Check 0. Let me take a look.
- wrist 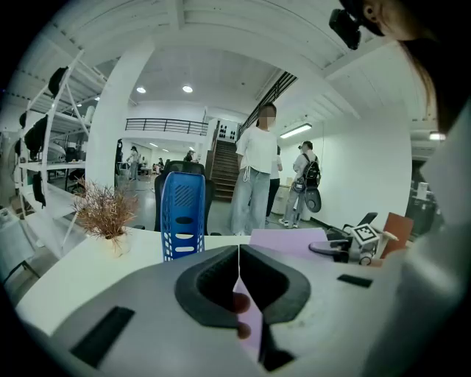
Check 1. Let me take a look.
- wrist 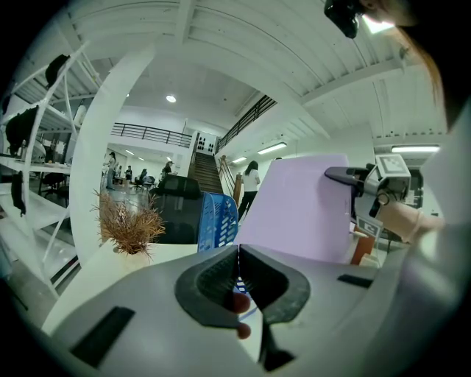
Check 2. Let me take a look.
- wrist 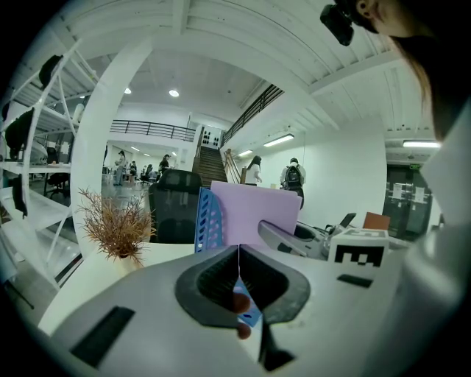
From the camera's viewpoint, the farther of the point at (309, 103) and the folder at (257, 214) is the point at (309, 103).
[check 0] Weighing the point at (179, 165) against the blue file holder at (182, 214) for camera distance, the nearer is the blue file holder at (182, 214).
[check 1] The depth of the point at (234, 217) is thirty-six centimetres.
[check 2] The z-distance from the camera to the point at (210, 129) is six hundred ninety-four centimetres.
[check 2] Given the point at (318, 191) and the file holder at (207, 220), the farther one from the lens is the point at (318, 191).
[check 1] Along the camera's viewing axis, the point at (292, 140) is two hundred ninety-eight centimetres out.
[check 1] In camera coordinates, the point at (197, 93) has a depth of four hundred fifty centimetres.
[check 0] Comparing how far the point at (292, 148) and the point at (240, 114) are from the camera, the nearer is the point at (292, 148).
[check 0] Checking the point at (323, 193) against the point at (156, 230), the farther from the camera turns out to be the point at (323, 193).
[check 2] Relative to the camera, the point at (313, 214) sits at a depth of two hundred thirty-one centimetres.
